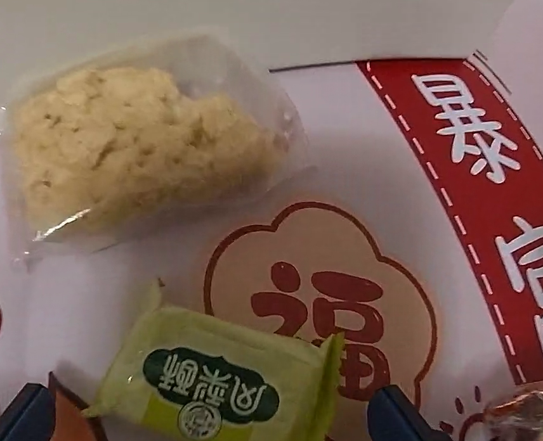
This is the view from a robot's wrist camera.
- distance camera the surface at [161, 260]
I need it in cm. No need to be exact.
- 13 cm
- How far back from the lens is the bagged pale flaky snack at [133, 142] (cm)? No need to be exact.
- 12 cm
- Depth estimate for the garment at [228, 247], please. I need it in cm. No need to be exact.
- Not in frame
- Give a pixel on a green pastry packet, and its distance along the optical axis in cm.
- [219, 395], 10 cm
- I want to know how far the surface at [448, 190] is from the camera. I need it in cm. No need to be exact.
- 16 cm
